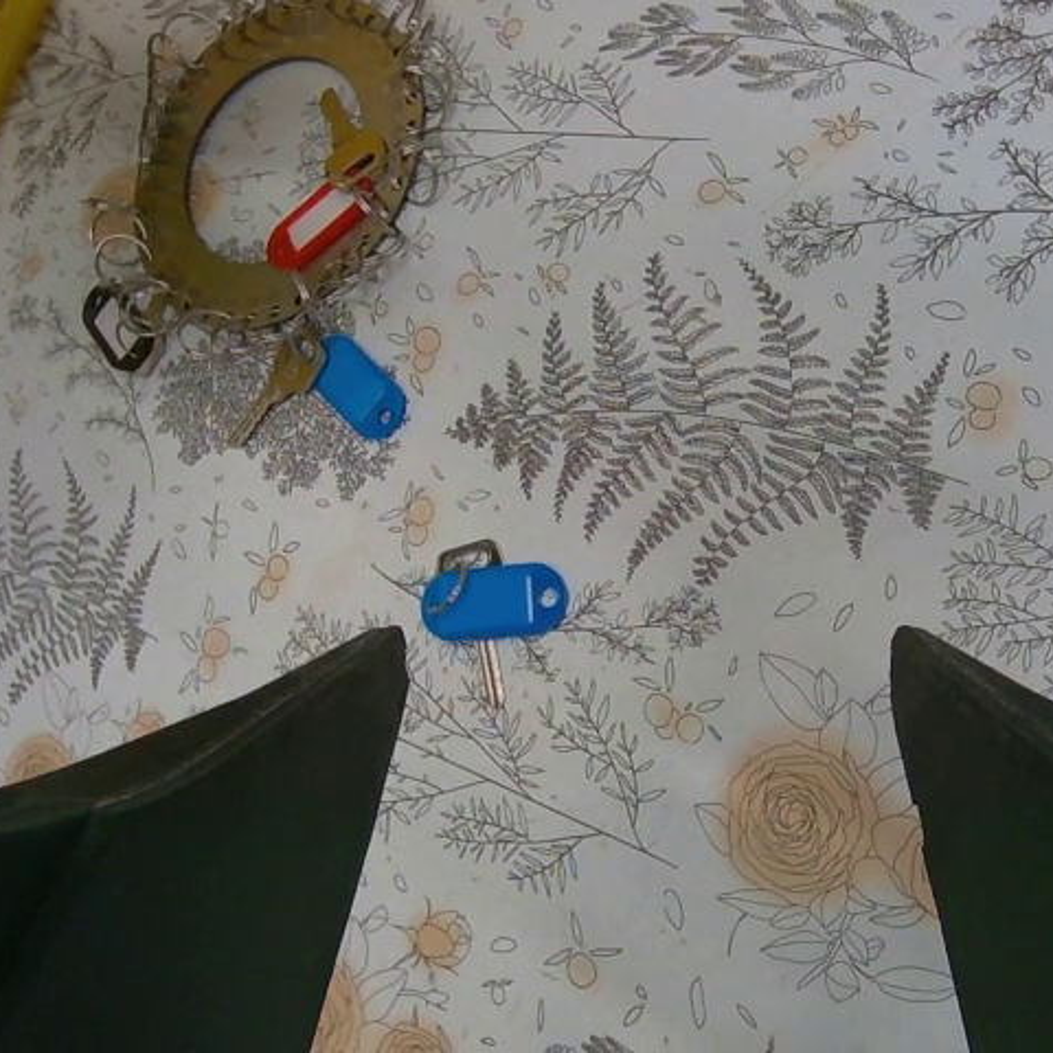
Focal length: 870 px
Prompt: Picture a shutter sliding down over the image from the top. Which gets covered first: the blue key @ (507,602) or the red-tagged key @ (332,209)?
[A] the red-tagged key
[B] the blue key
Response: A

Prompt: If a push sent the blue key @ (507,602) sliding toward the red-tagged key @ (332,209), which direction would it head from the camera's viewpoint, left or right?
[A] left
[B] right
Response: A

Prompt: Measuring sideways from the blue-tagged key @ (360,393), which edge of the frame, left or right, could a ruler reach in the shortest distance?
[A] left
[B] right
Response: A

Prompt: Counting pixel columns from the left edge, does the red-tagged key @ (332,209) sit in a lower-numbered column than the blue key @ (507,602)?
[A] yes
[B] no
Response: A

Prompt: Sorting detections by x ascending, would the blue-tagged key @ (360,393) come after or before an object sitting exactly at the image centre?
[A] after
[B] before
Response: B

